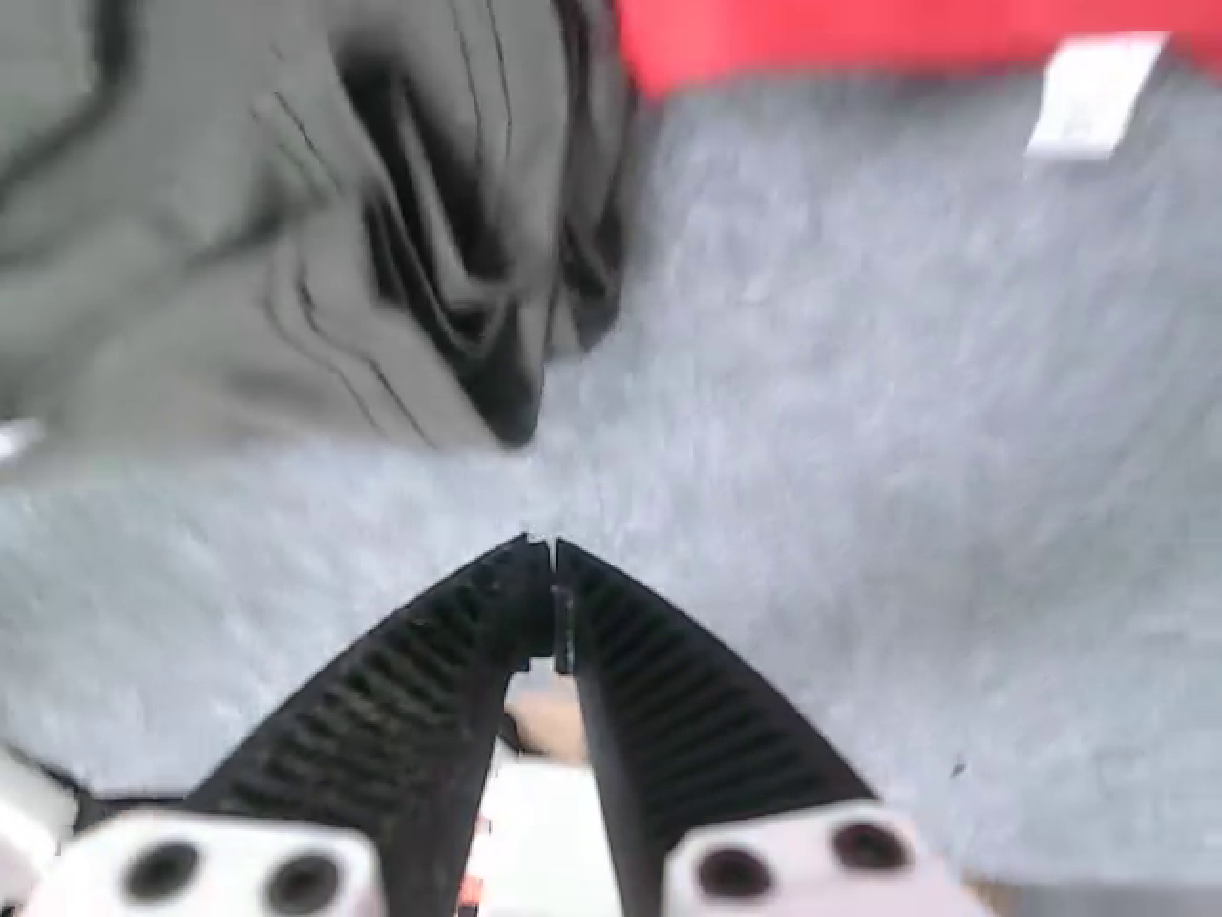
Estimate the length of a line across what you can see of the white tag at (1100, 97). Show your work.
Real span ≈ 1.6 cm
Opposite edges: (1043, 72), (1133, 111)
Apparent span = √((1133 - 1043)² + (111 - 72)²) = 98 px
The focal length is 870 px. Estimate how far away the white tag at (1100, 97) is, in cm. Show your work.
Depth = focal length × real span / apparent span = 870 × 1.6 / 98 = 14.2 cm
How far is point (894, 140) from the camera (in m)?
0.162
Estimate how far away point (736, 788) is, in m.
0.086
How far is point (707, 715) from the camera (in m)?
0.097
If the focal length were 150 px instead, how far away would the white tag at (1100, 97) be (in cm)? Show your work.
Depth = focal length × real span / apparent span = 150 × 1.6 / 98 = 2.4 cm
